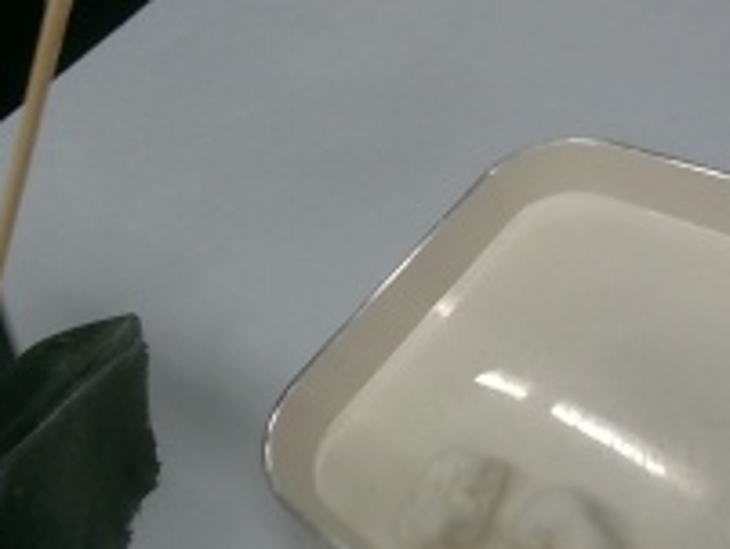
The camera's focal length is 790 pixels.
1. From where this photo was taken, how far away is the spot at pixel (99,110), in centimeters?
43.4 centimeters.
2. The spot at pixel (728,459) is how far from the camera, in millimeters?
187 millimeters.
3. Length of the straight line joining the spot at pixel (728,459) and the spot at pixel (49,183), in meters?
0.338 meters.
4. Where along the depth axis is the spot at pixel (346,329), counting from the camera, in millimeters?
238 millimeters.
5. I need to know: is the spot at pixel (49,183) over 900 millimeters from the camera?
No.
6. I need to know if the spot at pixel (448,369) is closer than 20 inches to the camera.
Yes.
